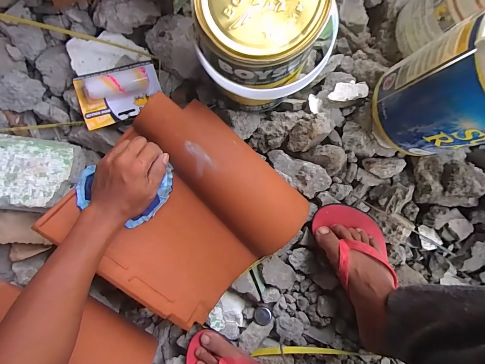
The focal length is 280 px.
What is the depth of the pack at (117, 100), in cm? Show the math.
Opposite edges: (79, 105), (159, 82)
Real size: about 14.5 cm
Apparent size = sqrt((159 - 79)^2 + (105 - 82)^2) = 83 px
Depth = focal length * real size / apparent size = 280 * 14.5 / 83 = 48.9 cm
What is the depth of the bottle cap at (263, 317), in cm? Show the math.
Opposite edges: (262, 305), (262, 326)
Real size: about 4.2 cm
Apparent size = 326 - 305 = 21 px
Depth = focal length * real size / apparent size = 280 * 4.2 / 21 = 56.0 cm
